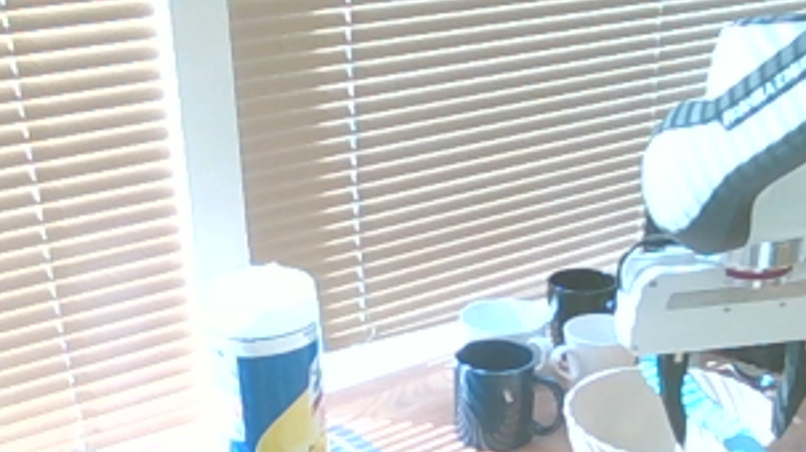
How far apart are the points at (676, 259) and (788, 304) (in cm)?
9.6
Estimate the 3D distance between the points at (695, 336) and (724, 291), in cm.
4.1
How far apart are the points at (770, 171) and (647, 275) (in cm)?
21.9
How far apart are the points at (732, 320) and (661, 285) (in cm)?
6.9
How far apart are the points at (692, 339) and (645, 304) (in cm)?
5.3
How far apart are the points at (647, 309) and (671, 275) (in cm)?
3.2
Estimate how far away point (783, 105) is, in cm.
55.9
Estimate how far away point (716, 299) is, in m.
0.81
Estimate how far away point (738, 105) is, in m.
0.59
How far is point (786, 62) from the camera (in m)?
0.55
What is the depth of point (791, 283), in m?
0.80
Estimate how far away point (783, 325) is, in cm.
81.7
